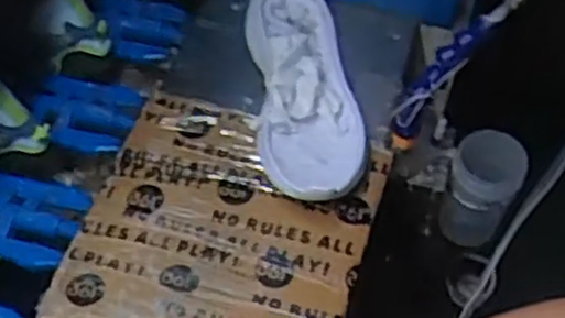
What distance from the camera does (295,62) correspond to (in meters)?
0.797

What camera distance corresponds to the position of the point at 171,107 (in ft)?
2.681

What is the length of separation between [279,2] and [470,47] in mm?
232

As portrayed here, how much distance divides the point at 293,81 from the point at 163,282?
0.233m

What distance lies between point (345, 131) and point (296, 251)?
0.139 metres

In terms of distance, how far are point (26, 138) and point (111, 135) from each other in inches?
3.69

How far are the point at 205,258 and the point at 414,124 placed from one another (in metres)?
0.238

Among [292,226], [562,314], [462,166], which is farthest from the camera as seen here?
[462,166]

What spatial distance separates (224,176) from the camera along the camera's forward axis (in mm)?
768

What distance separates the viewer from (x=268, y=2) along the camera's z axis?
86.8cm

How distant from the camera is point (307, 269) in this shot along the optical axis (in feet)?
2.327

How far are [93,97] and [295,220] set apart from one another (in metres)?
0.277

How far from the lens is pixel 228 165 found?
0.774m

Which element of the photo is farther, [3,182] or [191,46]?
[191,46]

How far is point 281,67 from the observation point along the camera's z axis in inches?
30.90

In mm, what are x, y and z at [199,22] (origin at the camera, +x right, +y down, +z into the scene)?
(-95, -156, 933)

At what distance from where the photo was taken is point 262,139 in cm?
76.5

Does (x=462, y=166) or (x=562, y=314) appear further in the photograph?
(x=462, y=166)

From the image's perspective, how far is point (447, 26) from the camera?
92.0 cm

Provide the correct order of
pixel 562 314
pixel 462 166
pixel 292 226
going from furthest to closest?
pixel 462 166
pixel 292 226
pixel 562 314

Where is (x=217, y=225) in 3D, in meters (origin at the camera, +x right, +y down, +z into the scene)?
(-0.059, 0.060, 0.732)

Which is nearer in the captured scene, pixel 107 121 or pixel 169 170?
pixel 169 170

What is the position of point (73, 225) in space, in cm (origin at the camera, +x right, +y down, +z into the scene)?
(-19.8, 6.2, 76.0)
